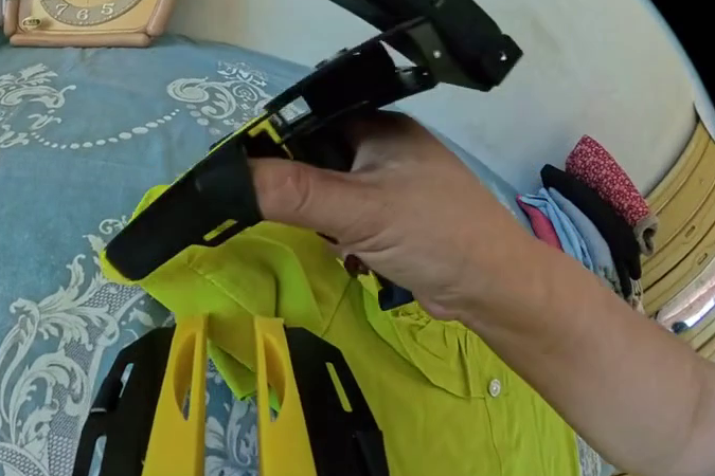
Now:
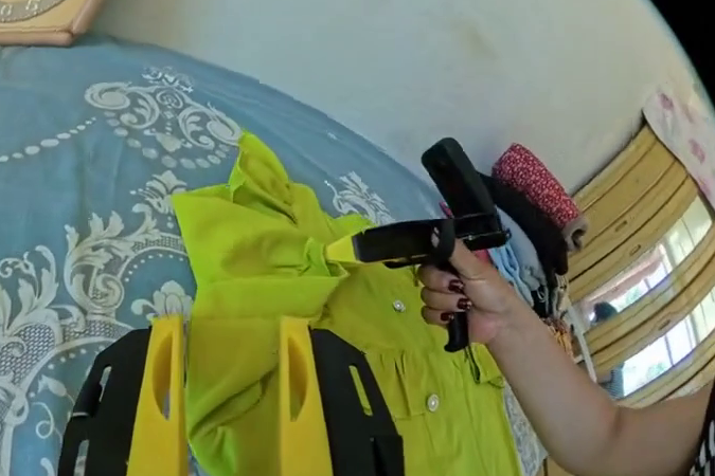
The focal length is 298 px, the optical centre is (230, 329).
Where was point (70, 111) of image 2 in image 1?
[156, 104]
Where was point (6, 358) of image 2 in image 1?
[104, 294]
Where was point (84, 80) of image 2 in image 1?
[165, 77]
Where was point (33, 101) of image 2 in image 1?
[121, 96]
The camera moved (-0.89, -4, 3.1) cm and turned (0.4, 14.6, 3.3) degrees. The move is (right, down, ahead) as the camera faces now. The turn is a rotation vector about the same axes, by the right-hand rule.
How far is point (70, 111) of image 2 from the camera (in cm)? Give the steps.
Match in image 1: (156, 104)
Lens distortion: too large to triangulate
Estimated depth ≈ 30.3 cm
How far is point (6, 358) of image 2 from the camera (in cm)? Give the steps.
Match in image 1: (104, 294)
Lens distortion: too large to triangulate
Estimated depth ≈ 17.1 cm
